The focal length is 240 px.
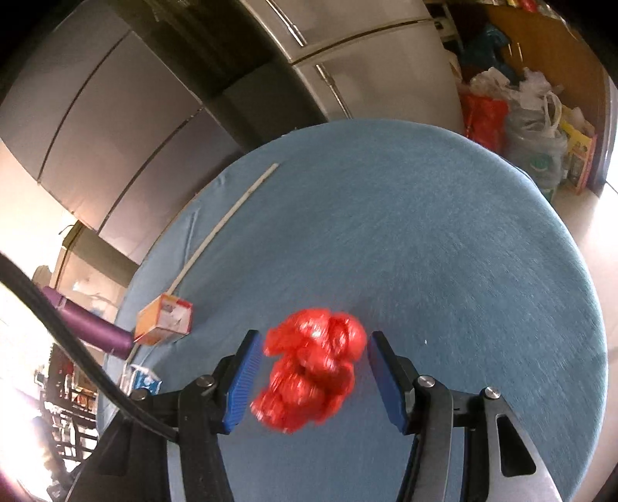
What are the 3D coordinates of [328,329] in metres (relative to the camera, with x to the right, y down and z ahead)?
(0.009, 0.035, 0.143)

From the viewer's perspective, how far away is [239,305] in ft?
0.815

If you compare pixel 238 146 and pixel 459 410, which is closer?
pixel 459 410

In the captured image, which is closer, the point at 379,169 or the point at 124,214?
the point at 379,169

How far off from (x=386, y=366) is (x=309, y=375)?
0.175ft

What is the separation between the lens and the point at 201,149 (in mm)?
523

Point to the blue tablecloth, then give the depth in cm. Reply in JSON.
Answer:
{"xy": [444, 232], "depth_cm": 17.4}

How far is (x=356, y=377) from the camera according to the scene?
154 millimetres

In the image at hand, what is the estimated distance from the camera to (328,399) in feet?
0.408

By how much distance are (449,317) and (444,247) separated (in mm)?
59

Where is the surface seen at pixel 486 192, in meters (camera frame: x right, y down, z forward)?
(0.161, -0.075, 0.168)

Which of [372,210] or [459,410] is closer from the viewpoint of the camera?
[459,410]

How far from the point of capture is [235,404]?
7.4 cm

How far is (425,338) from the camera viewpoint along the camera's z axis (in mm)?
145

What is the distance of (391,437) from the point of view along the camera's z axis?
0.121 meters

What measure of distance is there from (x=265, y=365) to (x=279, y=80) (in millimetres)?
1279

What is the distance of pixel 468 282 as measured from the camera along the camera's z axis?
146 millimetres

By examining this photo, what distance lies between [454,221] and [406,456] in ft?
0.600

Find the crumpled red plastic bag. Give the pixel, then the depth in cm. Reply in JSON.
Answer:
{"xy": [313, 367], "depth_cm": 12.8}
